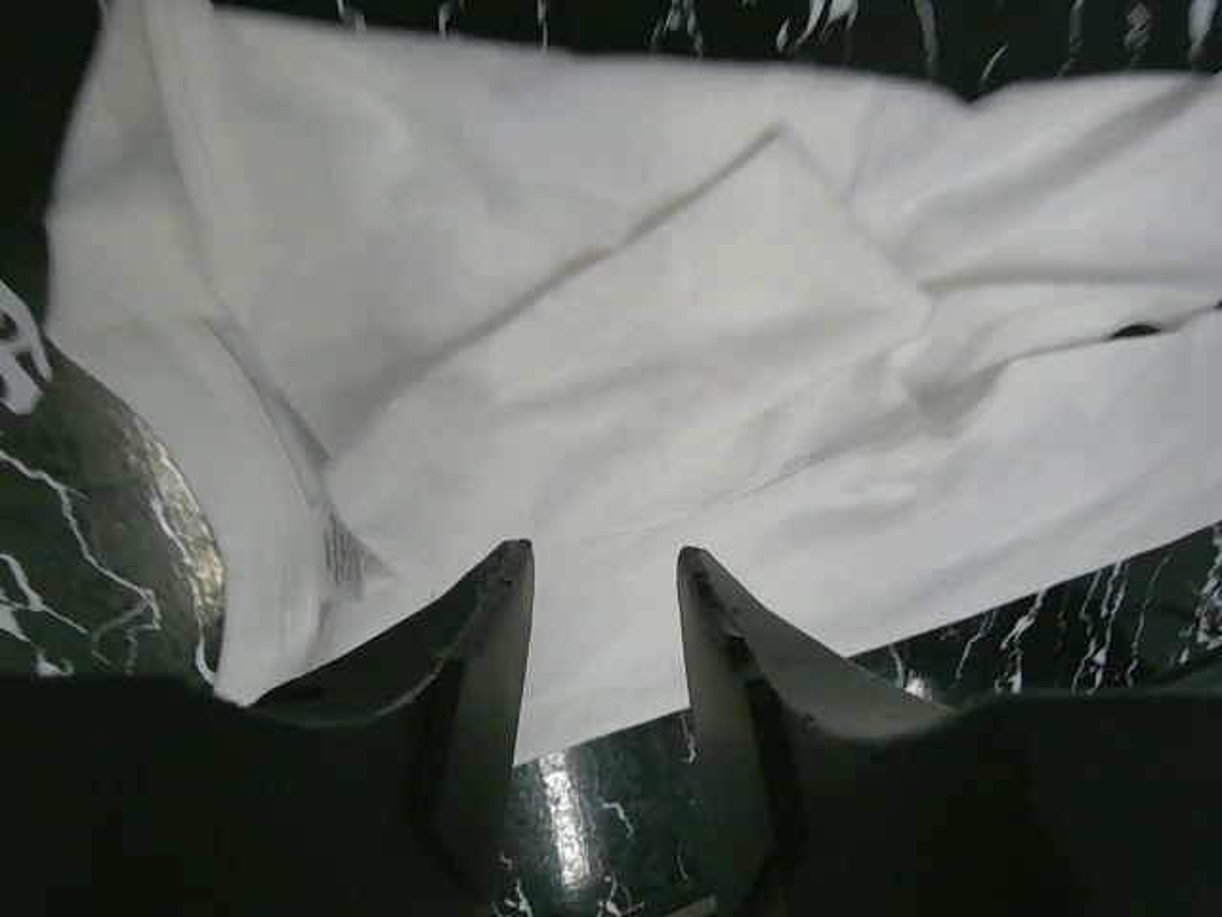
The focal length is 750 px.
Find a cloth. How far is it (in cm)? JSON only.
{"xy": [617, 314], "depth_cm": 22.8}
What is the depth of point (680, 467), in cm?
26.1
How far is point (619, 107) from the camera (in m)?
0.20
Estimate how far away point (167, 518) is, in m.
0.21
